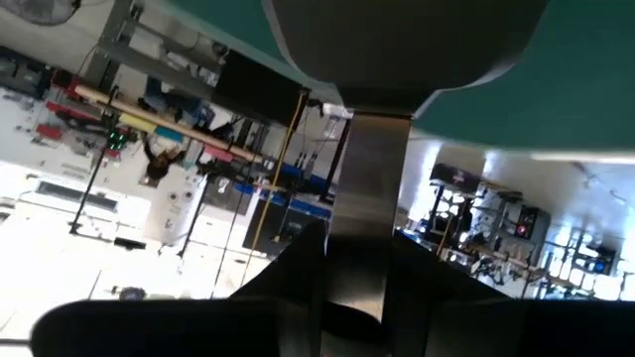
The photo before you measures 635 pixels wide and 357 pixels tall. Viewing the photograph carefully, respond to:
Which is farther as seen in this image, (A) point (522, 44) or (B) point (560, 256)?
(B) point (560, 256)

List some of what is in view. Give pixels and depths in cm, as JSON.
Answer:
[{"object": "spatula", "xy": [372, 198], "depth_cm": 8.7}]

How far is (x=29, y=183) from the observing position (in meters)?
3.312

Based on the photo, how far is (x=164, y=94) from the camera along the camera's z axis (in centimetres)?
231.1

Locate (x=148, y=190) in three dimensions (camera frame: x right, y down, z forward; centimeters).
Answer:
(-192.5, 10.2, 358.1)

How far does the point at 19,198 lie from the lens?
3276mm

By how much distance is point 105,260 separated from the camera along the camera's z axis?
3553 mm

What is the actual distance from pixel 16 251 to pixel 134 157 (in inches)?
58.79

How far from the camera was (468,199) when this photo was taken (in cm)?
391.0

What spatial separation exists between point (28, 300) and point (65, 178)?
51.92 inches

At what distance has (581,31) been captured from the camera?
101 mm

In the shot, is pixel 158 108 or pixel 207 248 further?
pixel 207 248

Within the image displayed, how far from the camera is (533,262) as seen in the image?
4175mm

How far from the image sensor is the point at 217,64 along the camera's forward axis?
2.366m

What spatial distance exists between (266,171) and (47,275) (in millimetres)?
2736

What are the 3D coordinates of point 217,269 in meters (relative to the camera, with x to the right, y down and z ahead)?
(-1.225, 1.048, 3.838)

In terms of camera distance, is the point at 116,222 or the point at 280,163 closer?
the point at 280,163

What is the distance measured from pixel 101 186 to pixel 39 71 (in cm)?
129.6
